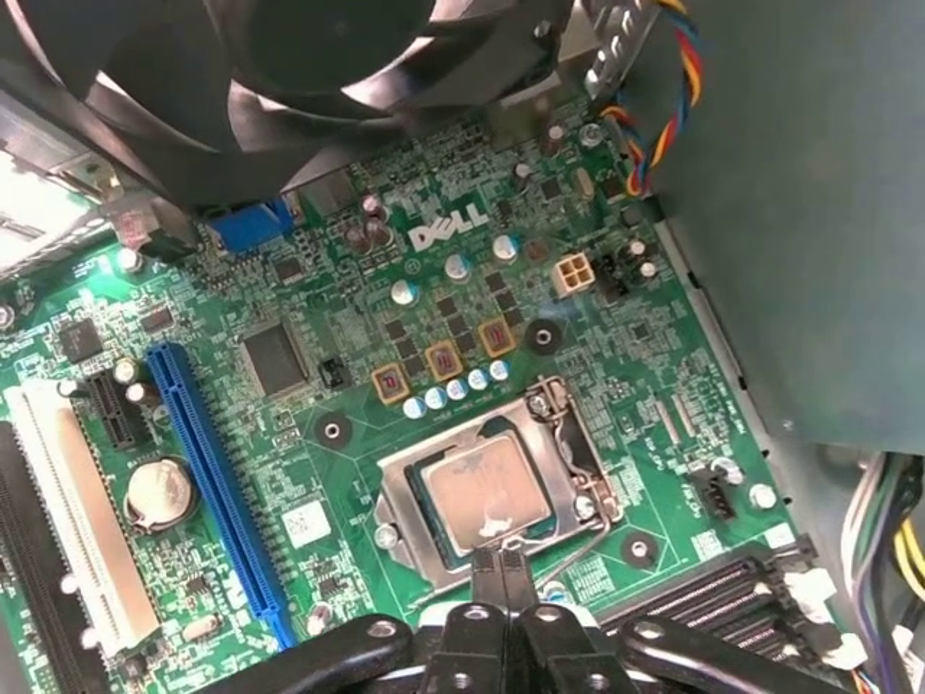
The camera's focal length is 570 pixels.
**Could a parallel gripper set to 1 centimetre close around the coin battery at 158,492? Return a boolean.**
false

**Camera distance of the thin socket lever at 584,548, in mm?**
~184 millimetres

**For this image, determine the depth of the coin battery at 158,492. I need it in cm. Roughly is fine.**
~18 centimetres

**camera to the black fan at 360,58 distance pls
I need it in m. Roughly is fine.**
~0.10 metres

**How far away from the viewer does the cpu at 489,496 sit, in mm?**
~179 millimetres

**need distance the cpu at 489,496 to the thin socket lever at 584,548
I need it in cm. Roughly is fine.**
~4 centimetres

